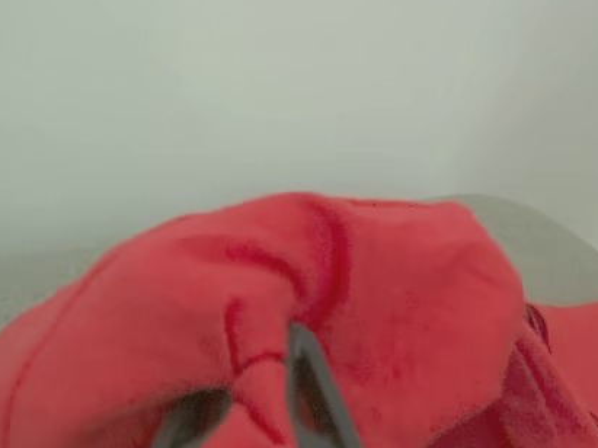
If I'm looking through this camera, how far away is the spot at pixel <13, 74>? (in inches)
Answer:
19.0 in
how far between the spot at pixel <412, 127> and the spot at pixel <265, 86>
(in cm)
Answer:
19.4 cm
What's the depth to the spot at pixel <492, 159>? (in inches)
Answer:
33.4 in
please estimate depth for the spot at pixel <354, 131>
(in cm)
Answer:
69.6 cm
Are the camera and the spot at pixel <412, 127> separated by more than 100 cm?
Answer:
no
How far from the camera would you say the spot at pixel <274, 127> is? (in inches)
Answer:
25.1 in
